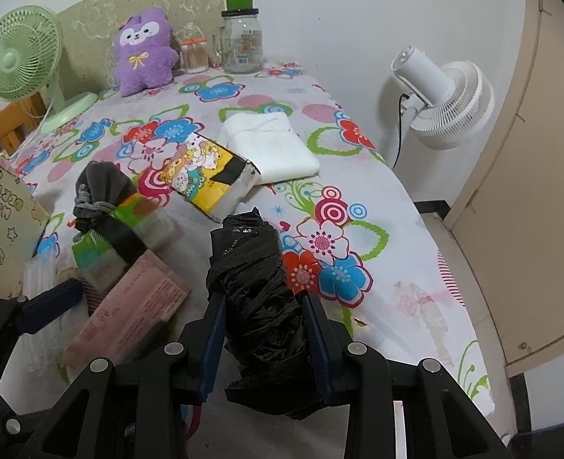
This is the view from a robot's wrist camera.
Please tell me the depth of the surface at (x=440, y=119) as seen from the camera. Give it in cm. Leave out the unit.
47.9
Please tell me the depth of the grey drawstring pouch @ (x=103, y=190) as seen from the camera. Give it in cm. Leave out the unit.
15.8
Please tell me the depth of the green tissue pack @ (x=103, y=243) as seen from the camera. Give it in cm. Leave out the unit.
13.9
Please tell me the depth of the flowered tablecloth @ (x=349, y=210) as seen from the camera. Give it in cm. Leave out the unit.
20.0
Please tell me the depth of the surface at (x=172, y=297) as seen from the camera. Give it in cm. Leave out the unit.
13.7
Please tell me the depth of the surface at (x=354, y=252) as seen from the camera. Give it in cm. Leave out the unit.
17.6
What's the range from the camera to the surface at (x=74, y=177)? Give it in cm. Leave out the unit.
22.9
